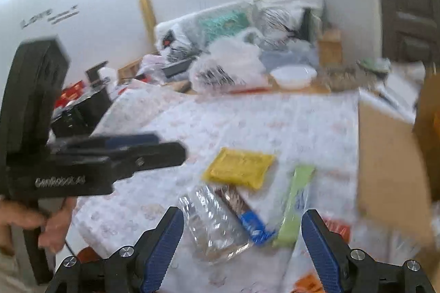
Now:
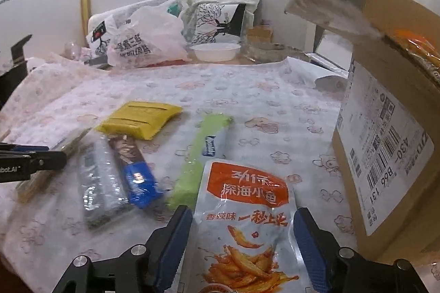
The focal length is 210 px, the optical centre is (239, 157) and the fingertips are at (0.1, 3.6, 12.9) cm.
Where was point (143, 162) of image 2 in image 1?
[251, 211]
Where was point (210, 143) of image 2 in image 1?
[300, 196]
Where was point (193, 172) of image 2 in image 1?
[291, 222]
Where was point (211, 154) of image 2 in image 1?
[302, 206]
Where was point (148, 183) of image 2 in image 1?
[259, 228]
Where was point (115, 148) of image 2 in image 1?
[226, 199]
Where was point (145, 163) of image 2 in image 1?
[252, 212]
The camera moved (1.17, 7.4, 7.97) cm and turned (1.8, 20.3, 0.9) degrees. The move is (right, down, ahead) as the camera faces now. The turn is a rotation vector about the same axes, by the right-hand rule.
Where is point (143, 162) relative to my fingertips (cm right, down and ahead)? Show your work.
Match in image 1: (251, 211)
Lens distortion: small
With the camera's turn undone = (251, 211) rotated by (-1.8, -20.3, -0.9) degrees = (175, 221)
Shift in y = 221 - 162 = 59 px
Pixels from centre = 221 - 157 = 64 px
Depth = (focal length * move down - pixels from centre * move ahead) / shift = (210 * 7.4 - 64 * 7.97) / 59 = (1554 - 510.08) / 59 = 1043.92 / 59 = 17.7 cm
Right of the camera: about -8.7 cm
Down from the camera: about 0.5 cm
From the fingertips = (right, down, depth) - fingertips = (-8.7, 0.5, 17.7) - (0.1, 3.6, 12.9) = (-8.8, -3.1, 4.8) cm
Between the fingers? no
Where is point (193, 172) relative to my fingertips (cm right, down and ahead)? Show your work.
Match in image 1: (291, 222)
Lens distortion: too large to triangulate
Estimated depth: about 16.2 cm
Right of the camera = (x - centre x) * depth / focal length = (193 - 239) * 16.2 / 210 = -3.5 cm
Down from the camera = (y - centre y) * depth / focal length = (172 - 157) * 16.2 / 210 = 1.2 cm
From the fingertips = (right, down, depth) - fingertips = (-3.5, 1.2, 16.2) - (0.1, 3.6, 12.9) = (-3.6, -2.4, 3.3) cm
Between the fingers? no
